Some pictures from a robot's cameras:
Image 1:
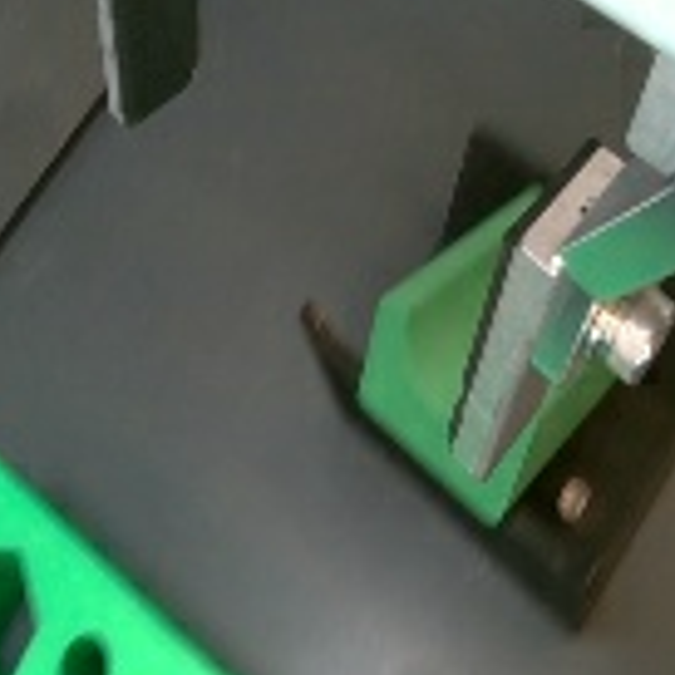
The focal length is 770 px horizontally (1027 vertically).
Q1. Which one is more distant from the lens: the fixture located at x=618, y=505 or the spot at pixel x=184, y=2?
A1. fixture located at x=618, y=505

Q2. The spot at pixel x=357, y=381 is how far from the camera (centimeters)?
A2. 28.8

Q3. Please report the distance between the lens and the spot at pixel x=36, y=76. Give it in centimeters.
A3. 42.2

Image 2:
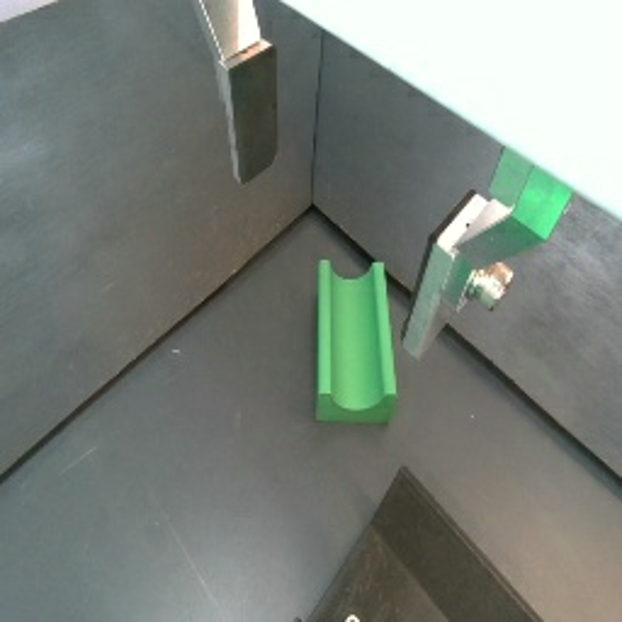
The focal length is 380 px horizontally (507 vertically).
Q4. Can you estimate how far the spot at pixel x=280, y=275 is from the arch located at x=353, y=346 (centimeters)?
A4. 9.9

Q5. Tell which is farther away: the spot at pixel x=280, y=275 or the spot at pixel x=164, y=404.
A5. spot at pixel x=280, y=275

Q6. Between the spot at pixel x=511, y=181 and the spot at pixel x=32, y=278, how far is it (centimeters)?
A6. 31.9

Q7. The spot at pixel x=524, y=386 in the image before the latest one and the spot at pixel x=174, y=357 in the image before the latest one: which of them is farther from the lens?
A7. spot at pixel x=174, y=357 in the image before the latest one

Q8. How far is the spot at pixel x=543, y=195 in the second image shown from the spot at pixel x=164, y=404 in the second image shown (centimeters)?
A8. 29.4

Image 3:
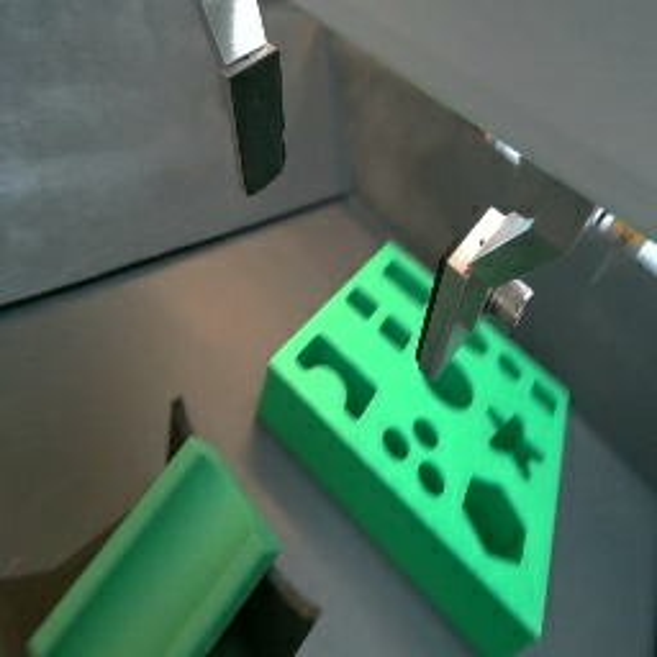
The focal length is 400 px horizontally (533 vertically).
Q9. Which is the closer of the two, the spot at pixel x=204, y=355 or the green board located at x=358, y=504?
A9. green board located at x=358, y=504

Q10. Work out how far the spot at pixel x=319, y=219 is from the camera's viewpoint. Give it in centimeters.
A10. 55.1

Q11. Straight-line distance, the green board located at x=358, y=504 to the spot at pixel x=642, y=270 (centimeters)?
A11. 38.2

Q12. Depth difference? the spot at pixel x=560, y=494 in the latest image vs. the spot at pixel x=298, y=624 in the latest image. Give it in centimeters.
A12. 20.5

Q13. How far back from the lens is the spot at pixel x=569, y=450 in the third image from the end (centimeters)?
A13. 31.8

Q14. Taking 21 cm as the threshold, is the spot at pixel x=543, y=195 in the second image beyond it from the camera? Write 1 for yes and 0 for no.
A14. 0

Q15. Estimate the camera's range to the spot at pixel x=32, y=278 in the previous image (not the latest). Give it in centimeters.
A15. 28.4

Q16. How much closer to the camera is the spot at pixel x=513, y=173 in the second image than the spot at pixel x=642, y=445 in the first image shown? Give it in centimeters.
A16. 22.0

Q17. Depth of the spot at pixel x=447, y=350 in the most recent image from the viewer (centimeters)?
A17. 12.6

